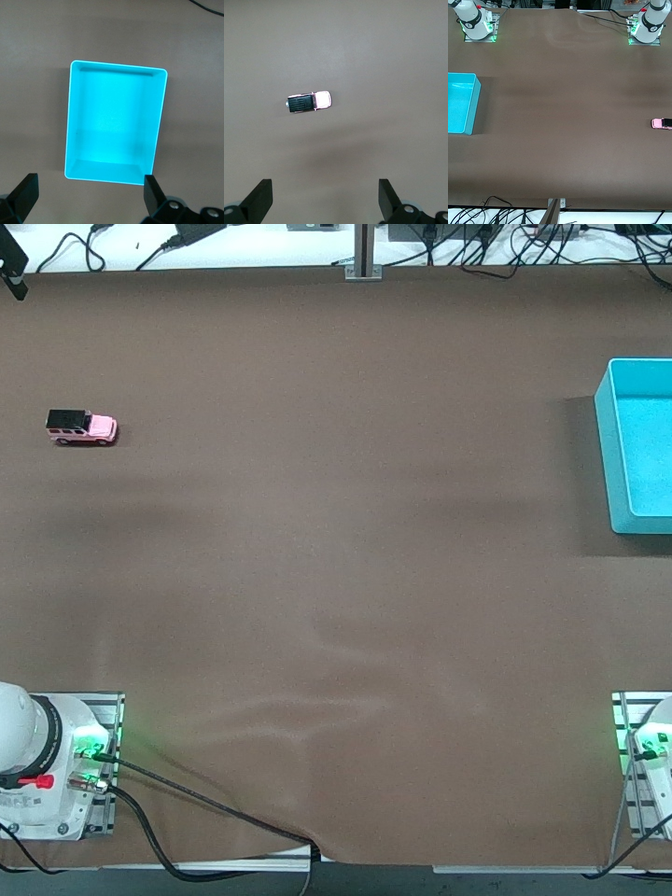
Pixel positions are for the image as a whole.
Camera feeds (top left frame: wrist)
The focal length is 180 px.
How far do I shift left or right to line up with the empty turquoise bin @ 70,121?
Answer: 79 millimeters left
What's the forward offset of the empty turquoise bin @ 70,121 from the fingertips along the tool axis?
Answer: 324 millimeters
